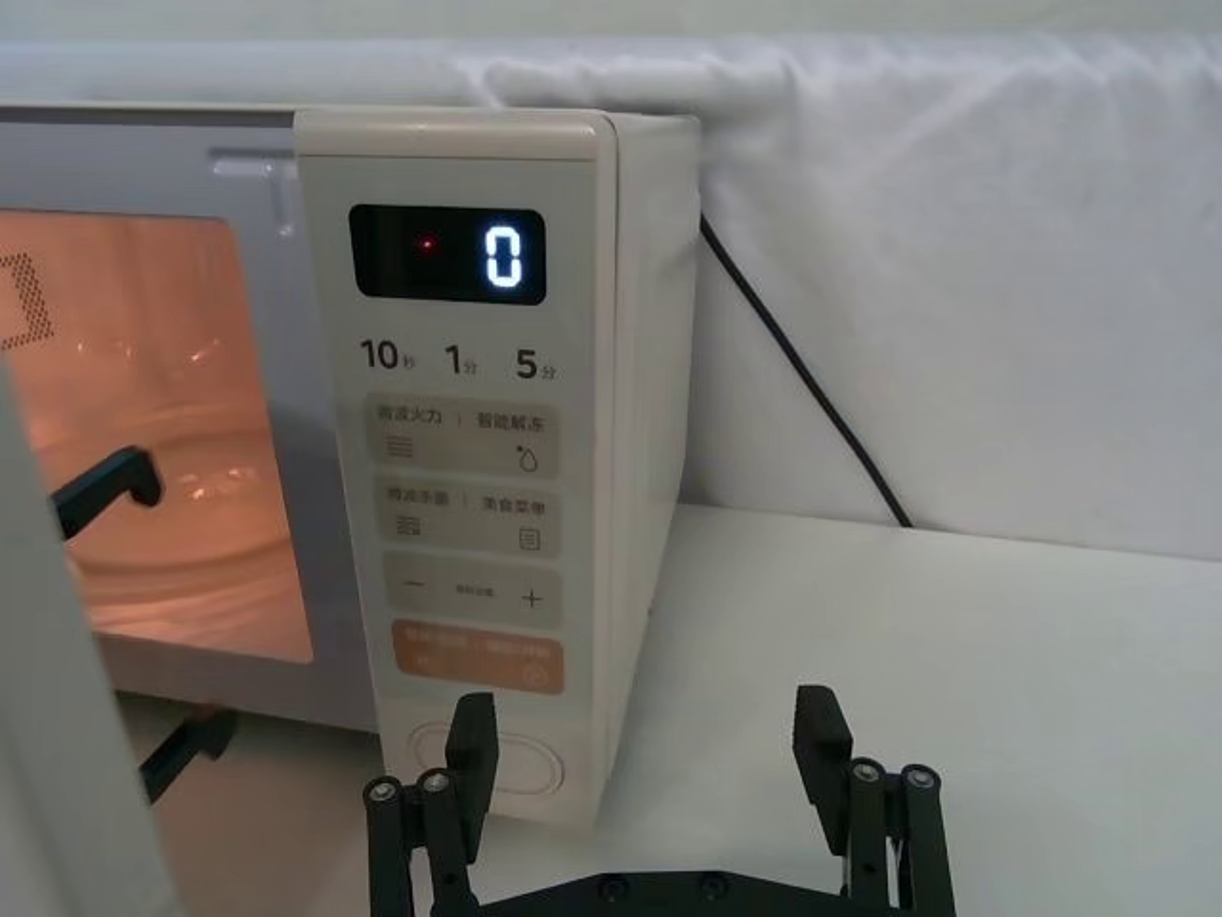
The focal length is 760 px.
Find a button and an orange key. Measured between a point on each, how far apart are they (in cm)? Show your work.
Button: at (520, 770), depth ~ 26.8 cm
Orange key: at (480, 656), depth ~ 24.9 cm
Difference across the image ~ 4.7 cm
Depth difference = 26.8 - 24.9 = 1.9 cm
Distance = sqrt(difference across the image**2 + depth difference**2) = sqrt(4.7**2 + 1.9**2) = 5.1 cm
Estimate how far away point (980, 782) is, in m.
0.321
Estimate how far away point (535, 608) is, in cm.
23.7
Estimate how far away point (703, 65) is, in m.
0.415
